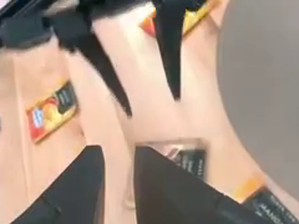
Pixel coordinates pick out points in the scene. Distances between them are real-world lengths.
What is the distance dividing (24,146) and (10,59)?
187 mm

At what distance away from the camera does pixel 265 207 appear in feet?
1.04

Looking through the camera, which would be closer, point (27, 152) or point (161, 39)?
point (161, 39)

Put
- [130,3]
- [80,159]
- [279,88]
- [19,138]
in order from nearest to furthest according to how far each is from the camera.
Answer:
[80,159], [130,3], [279,88], [19,138]

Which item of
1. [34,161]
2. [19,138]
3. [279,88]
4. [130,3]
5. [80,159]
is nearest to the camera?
[80,159]

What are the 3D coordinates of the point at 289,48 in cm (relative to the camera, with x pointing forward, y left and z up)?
(37.3, -11.9, 5.6)

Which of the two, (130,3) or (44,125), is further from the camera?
(44,125)

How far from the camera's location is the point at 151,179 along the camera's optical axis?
0.290 feet

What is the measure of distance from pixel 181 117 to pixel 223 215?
0.33m

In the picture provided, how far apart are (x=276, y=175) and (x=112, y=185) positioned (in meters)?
0.15

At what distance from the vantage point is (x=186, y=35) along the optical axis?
17.54 inches

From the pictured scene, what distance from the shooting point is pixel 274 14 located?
0.40 m

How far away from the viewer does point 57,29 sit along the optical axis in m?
0.28

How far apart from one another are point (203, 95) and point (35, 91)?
0.837 ft

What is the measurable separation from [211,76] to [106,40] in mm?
169

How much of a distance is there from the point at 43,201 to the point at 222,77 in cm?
33.8

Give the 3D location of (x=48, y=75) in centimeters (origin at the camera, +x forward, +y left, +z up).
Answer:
(54.5, 14.2, 5.1)

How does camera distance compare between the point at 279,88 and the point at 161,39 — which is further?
the point at 279,88

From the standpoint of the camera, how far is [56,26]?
28.1 centimetres

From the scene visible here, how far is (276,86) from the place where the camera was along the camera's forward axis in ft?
1.19

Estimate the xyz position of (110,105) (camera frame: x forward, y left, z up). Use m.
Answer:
(0.455, 0.046, 0.008)

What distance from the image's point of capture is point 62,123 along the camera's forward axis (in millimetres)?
481

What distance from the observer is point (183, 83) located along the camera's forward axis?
1.366 ft
